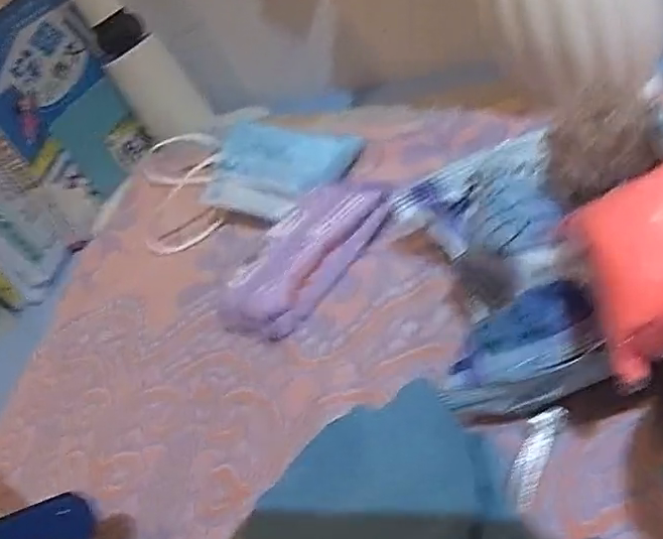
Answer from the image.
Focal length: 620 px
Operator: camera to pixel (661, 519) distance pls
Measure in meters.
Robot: The camera is 0.13 meters from pixel (661, 519).
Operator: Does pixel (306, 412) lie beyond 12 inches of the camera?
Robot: no
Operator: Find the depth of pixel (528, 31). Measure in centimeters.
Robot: It's 26 centimeters away.
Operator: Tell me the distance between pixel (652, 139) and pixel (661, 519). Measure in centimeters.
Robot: Roughly 10 centimeters in a straight line.
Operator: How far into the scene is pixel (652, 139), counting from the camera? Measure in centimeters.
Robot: That's 15 centimeters.
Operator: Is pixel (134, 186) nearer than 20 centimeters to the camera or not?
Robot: no
